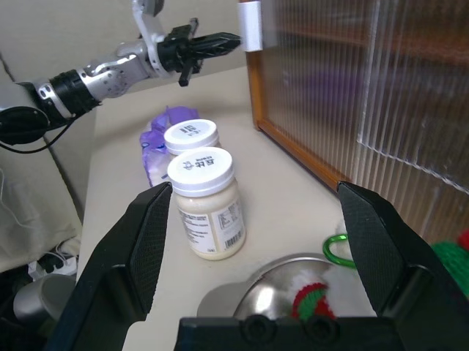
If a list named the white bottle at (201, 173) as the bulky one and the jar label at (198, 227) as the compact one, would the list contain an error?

No

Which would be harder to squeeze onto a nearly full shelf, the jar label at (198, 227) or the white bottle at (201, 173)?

The white bottle

